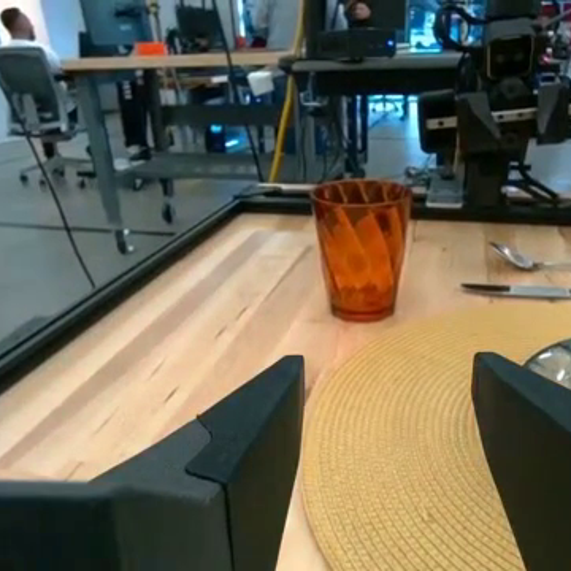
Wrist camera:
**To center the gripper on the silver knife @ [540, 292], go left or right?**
Right

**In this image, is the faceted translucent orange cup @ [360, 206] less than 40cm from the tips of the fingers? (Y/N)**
Y

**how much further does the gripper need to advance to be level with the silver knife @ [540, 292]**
Roughly 15.0in

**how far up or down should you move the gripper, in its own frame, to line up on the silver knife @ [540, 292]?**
4.7in down

